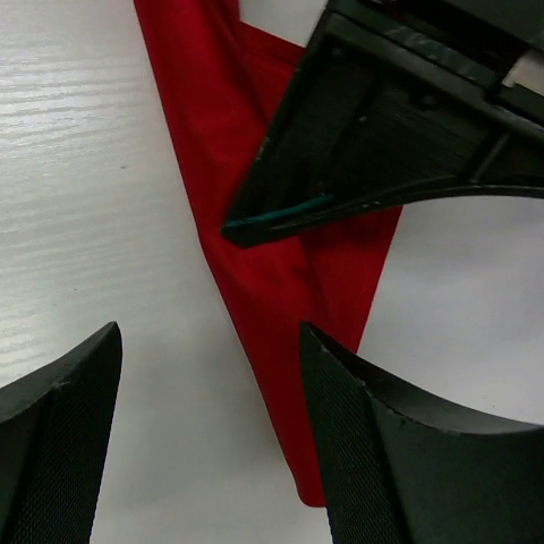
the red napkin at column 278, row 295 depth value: 18.5cm.
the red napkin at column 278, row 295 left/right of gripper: Right.
